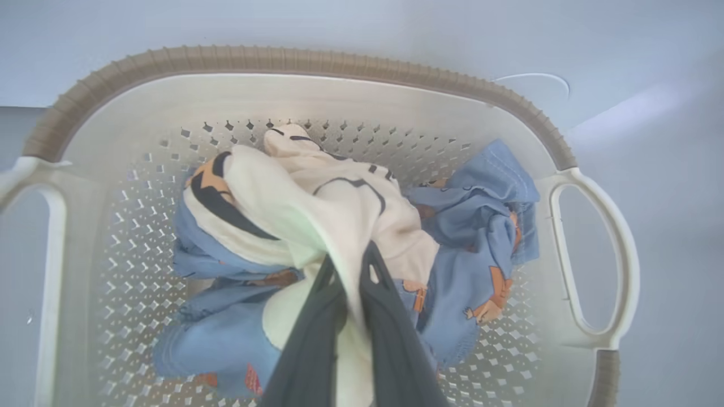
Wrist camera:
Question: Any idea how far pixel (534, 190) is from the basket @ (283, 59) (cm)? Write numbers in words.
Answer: Nineteen centimetres.

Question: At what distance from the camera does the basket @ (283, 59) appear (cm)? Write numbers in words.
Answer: Fifteen centimetres.

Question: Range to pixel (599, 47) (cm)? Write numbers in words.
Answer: Eighteen centimetres.

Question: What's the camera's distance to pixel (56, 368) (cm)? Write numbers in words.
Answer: Eleven centimetres.

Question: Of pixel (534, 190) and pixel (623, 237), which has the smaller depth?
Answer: Pixel (623, 237).

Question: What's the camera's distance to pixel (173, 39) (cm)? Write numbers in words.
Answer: Sixteen centimetres.

